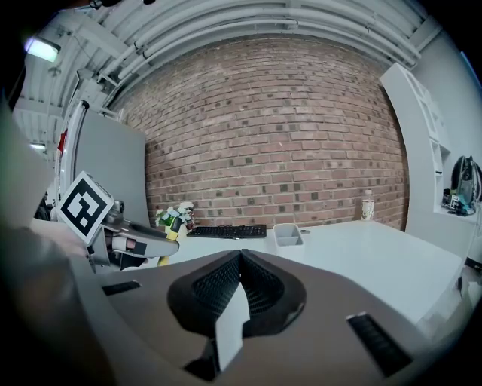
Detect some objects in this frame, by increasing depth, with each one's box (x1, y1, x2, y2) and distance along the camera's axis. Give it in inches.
- white plastic container: [273, 223, 305, 258], 14.4 in
- potted flower plant: [155, 202, 194, 237], 22.0 in
- black keyboard: [188, 225, 267, 239], 22.1 in

